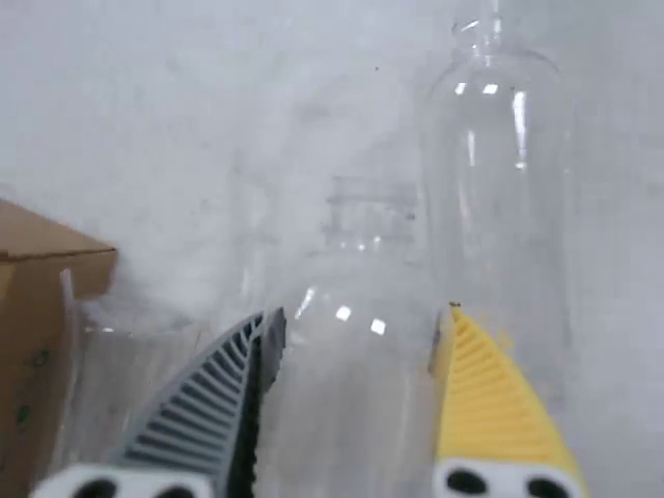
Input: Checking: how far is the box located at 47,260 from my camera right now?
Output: 15 centimetres
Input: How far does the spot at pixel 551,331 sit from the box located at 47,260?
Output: 17 centimetres
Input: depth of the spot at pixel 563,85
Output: 16 centimetres
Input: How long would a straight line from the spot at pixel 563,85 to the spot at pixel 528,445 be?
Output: 13 centimetres
